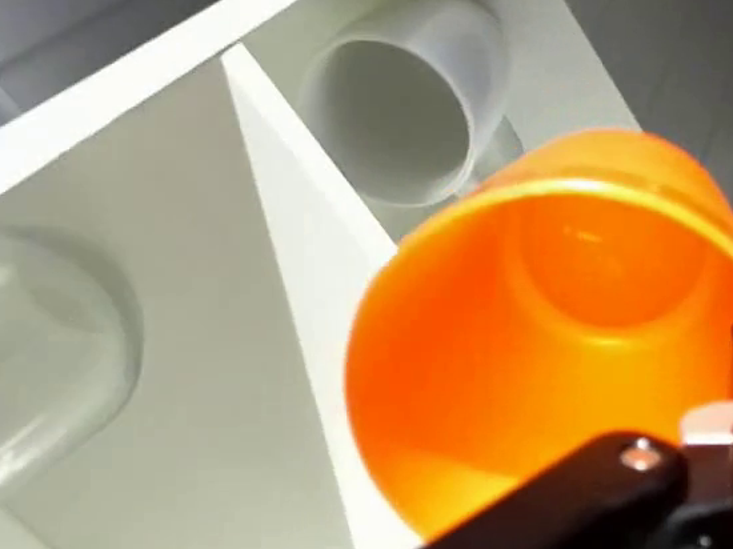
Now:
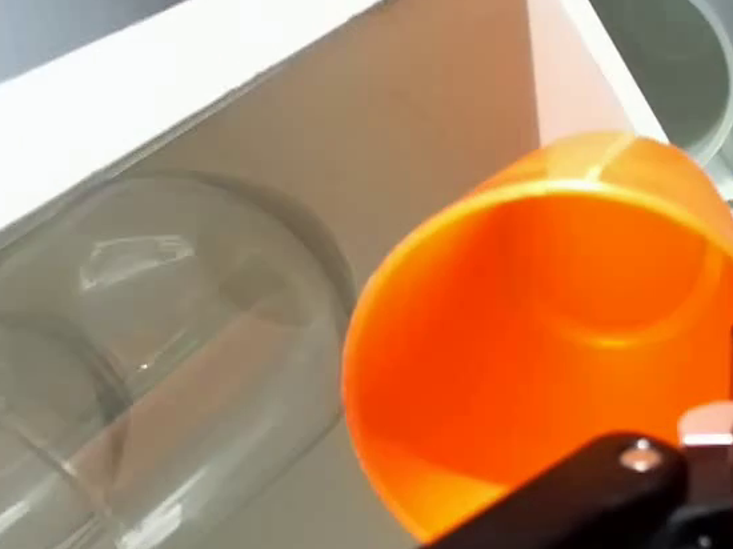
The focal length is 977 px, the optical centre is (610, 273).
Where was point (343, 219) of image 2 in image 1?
[128, 253]
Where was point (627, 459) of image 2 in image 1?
on the gripper
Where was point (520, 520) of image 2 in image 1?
on the gripper
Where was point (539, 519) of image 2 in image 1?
on the gripper
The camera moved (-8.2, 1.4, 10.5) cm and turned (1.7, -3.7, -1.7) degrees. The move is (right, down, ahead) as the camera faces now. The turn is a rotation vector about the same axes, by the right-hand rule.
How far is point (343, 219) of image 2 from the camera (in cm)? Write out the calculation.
In image 1: (128, 253)
Lens distortion: small
Corrected for the turn = (128, 253) rotated by (-1.7, 3.7, 1.7) degrees = (205, 269)
Shift in x = 205 - 343 = -138 px
Pixels from centre = 205 - 610 = -405 px
Depth = (focal length * move right - pixels from centre * move ahead) / shift = (977 * (-8.2) - (-405) * 10.5) / (-138) = (-8011.4 - (-4252.5)) / (-138) = -3758.9 / (-138) = 27.2 cm
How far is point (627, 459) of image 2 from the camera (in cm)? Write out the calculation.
In image 1: it moves with the camera, so can't triangulate
Depth: about 11.9 cm
